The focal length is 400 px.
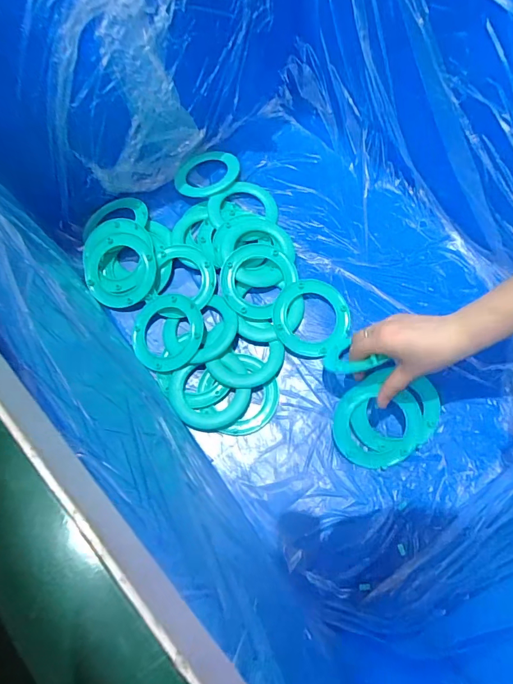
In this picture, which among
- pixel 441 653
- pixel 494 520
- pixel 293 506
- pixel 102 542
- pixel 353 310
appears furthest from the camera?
pixel 353 310

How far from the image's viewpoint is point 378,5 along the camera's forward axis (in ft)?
1.682

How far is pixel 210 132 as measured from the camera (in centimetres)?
65.6

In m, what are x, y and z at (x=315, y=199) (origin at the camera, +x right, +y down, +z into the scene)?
(0.093, -0.224, 0.629)

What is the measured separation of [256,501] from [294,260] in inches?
12.98

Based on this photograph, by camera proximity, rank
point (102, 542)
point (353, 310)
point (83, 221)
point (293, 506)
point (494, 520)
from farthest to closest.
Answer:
point (83, 221) > point (353, 310) > point (293, 506) > point (494, 520) > point (102, 542)

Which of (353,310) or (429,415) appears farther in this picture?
(353,310)

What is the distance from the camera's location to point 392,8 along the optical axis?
0.485 metres

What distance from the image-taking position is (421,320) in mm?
420

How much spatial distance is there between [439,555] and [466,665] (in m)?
0.169

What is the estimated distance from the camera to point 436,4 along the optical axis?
0.441 metres

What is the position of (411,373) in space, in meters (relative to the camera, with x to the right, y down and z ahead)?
(0.162, 0.033, 0.418)

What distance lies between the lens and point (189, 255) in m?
0.576

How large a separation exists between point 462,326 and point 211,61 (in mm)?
487

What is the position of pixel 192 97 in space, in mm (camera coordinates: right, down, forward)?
(-93, -352, 576)

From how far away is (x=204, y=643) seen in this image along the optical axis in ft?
0.282

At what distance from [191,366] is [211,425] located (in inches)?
3.24

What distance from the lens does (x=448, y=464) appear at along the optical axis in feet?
1.619

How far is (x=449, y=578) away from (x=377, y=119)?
0.602 m

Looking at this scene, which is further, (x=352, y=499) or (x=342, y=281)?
(x=342, y=281)

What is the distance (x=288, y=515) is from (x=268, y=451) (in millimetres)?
78

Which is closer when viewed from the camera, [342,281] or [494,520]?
[494,520]

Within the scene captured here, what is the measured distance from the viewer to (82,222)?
0.622 m
